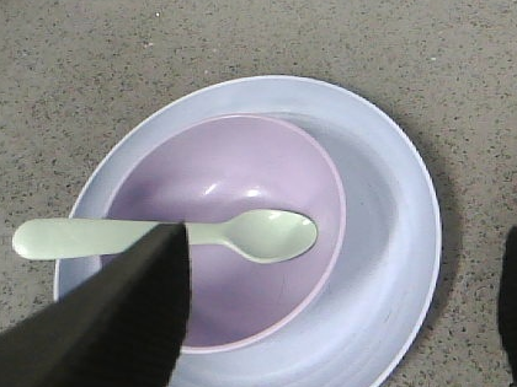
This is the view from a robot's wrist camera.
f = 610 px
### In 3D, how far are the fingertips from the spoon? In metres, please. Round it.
0.25

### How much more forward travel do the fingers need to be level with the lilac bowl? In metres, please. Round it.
0.24

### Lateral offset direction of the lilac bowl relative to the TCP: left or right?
left

